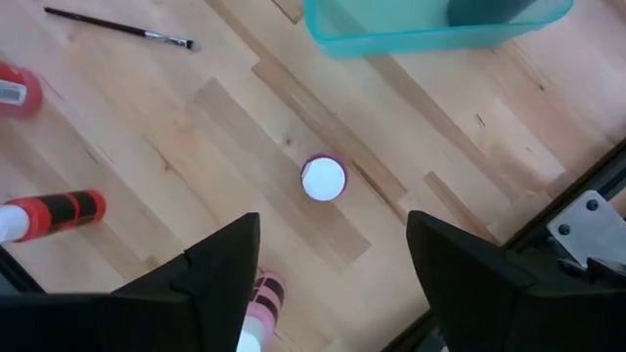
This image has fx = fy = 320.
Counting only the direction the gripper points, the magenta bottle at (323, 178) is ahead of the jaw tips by 0.090 metres.
